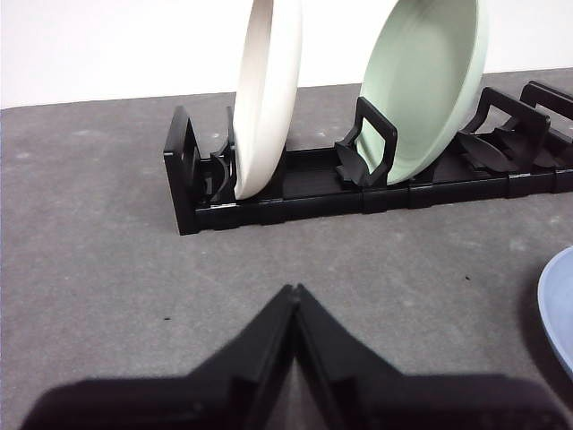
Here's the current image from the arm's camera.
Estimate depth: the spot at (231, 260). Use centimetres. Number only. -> 33
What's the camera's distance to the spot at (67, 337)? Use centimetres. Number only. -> 27
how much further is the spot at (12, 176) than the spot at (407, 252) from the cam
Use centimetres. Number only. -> 14
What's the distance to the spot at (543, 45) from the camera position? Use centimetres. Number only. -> 78
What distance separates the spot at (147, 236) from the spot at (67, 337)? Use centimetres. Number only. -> 11
